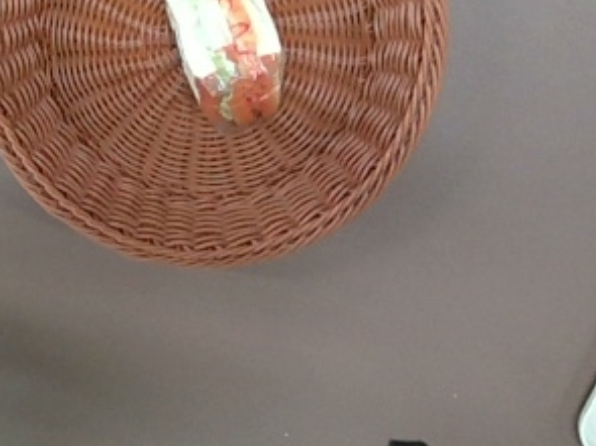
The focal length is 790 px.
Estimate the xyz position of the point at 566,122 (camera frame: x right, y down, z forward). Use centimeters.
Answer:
(18.1, -6.9, 55.0)

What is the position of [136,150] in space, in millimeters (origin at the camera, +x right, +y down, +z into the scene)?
(-111, -50, 525)

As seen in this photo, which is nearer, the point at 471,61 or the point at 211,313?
the point at 471,61

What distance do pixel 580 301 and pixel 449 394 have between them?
0.119 meters

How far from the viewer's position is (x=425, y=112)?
0.489m

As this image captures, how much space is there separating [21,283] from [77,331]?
0.185 feet

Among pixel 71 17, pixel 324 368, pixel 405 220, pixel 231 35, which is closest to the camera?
pixel 231 35

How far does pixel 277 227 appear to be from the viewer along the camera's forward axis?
519 mm

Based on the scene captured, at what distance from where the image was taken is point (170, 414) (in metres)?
0.612

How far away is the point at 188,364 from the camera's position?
59.9cm

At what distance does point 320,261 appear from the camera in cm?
57.6

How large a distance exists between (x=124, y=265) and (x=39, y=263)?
6.3 centimetres

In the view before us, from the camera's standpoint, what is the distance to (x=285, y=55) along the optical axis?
511 mm

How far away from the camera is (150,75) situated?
1.645 ft

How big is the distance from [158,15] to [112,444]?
0.341 metres

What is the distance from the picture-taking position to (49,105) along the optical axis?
51.0cm

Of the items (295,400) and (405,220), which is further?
(295,400)

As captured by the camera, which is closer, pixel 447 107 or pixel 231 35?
pixel 231 35

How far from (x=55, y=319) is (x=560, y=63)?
40.3cm

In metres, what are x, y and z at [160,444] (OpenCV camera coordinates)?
(-0.110, 0.177, 0.621)

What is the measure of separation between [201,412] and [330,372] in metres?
0.106

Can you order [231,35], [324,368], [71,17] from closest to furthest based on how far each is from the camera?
[231,35]
[71,17]
[324,368]

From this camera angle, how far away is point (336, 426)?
622 mm
